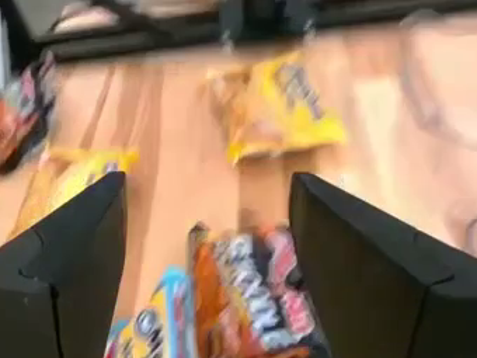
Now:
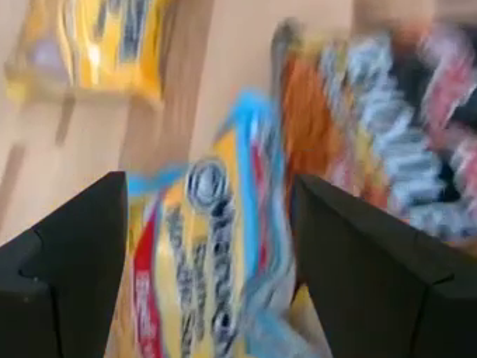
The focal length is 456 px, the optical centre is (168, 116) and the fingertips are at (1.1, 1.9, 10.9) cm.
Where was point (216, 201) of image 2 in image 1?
[153, 332]
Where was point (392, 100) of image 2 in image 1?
[251, 270]
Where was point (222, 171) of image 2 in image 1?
[156, 314]
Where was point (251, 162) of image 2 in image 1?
[174, 307]
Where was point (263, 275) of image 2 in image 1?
out of view
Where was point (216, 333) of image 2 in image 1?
out of view
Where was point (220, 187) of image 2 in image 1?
[155, 323]
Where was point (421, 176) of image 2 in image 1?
[266, 314]
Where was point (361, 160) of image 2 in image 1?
[236, 306]
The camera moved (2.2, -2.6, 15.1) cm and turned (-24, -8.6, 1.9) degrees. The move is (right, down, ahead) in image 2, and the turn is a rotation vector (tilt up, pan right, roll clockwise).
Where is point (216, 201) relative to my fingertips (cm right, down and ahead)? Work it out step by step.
In image 1: (153, 332)
Lens distortion: small
Corrected for the turn = (153, 332) rotated by (24, 8.6, -1.9) degrees = (224, 126)
Disparity in y = 126 - 201 = -75 px
Pixels from centre = 126 - 116 = 10 px
Depth = (focal length × move down - pixels from centre × move ahead) / disparity = (456 × (-2.6) - 10 × 15.1) / (-75) = (-1185.6 - 151) / (-75) = -1336.6 / (-75) = 17.8 cm
Right of the camera = (x - centre x) × depth / focal length = (216 - 168) × 17.8 / 456 = 1.9 cm
Down from the camera = (y - centre y) × depth / focal length = (201 - 116) × 17.8 / 456 = 3.3 cm
Offset = (right, down, depth) - fingertips = (1.9, 3.3, 17.8) - (1.1, 1.9, 10.9) = (0.8, 1.4, 6.9) cm
Between the fingers? no
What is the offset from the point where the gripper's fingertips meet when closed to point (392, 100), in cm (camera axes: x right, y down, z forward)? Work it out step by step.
In image 1: (251, 270)
Lens distortion: small
Corrected for the turn = (251, 270) rotated by (24, 8.6, -1.9) degrees = (321, 71)
Disparity in x = 321 - 392 = -71 px
Pixels from centre = 321 - 168 = 153 px
Depth = (focal length × move right - pixels from centre × move ahead) / disparity = (456 × 2.2 - 153 × 15.1) / (-71) = (1003.2 - 2310.3) / (-71) = -1307.1 / (-71) = 18.4 cm
Right of the camera = (x - centre x) × depth / focal length = (392 - 168) × 18.4 / 456 = 9.0 cm
Down from the camera = (y - centre y) × depth / focal length = (100 - 116) × 18.4 / 456 = -0.6 cm
Offset = (right, down, depth) - fingertips = (9.0, -0.6, 18.4) - (1.1, 1.9, 10.9) = (7.9, -2.5, 7.5) cm
Between the fingers? no
